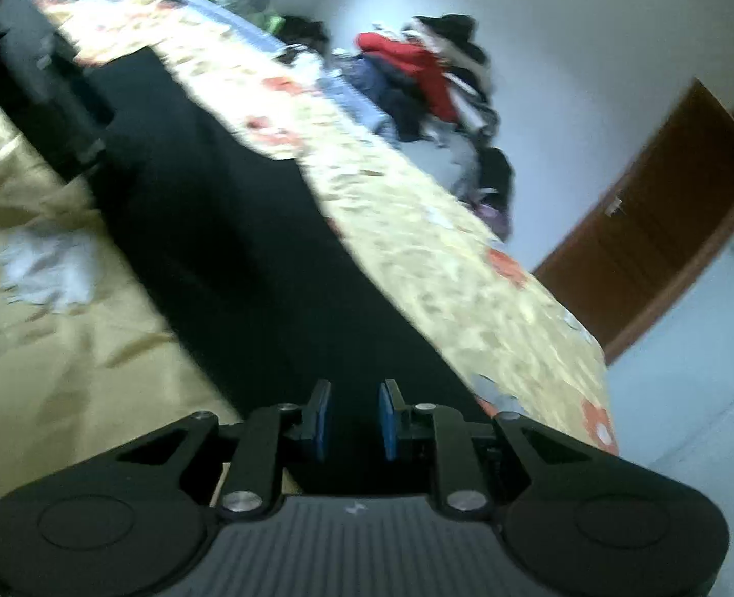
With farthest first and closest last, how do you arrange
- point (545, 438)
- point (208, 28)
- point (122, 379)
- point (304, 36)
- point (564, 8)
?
point (304, 36) → point (564, 8) → point (208, 28) → point (122, 379) → point (545, 438)

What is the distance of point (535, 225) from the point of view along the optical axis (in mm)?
2435

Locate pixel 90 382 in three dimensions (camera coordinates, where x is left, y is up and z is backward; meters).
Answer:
(0.098, -0.030, -0.109)

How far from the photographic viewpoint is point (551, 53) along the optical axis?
205.7 cm

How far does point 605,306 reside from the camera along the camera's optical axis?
2.310m

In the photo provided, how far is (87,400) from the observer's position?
4.08 inches

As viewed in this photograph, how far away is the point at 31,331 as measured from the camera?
0.103 m

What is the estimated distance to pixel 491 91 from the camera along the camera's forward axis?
225.5 centimetres

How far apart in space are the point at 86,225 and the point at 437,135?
7.178 ft

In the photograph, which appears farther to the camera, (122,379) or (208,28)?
(208,28)

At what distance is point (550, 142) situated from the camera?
7.379 feet

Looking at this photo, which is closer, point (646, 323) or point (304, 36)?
point (646, 323)

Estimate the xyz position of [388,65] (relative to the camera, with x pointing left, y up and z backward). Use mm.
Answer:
(-119, 1220, -1760)

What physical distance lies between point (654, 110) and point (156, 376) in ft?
9.899

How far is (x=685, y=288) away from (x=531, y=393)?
1398mm

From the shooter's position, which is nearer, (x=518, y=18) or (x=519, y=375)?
(x=519, y=375)

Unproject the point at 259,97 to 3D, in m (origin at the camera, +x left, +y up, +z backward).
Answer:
(0.149, 0.281, -0.473)

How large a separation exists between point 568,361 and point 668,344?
3.384ft

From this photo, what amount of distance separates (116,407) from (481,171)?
243.5 cm

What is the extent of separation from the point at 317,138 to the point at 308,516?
18.67 inches

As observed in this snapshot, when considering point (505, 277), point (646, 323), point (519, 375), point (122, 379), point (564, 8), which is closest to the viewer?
point (122, 379)

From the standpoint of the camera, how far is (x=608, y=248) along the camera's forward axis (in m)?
2.226

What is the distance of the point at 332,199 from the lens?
0.339 m
